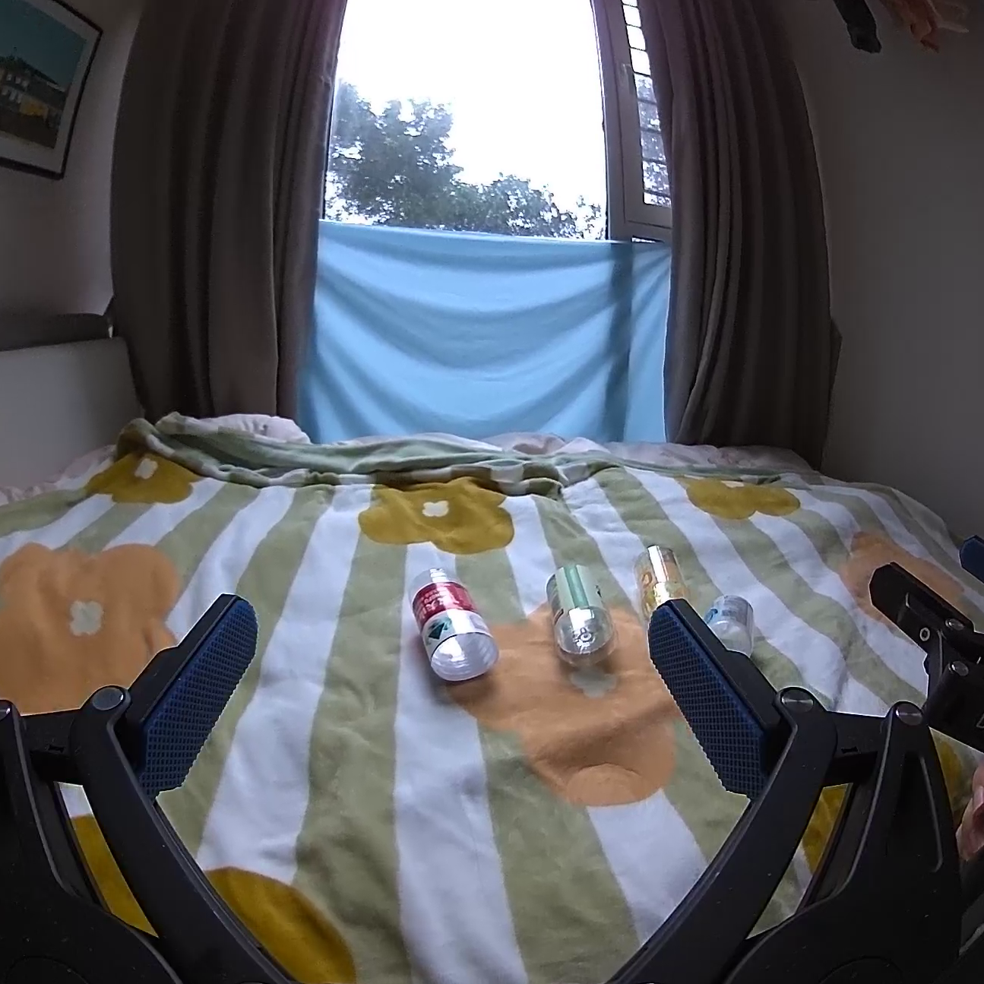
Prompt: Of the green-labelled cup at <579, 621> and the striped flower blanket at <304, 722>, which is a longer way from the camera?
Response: the green-labelled cup

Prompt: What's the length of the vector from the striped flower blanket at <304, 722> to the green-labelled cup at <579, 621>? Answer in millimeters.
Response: approx. 269mm

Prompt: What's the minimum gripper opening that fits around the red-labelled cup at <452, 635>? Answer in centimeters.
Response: approx. 5.8cm

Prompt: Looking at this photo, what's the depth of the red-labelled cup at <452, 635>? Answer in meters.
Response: approx. 0.398m

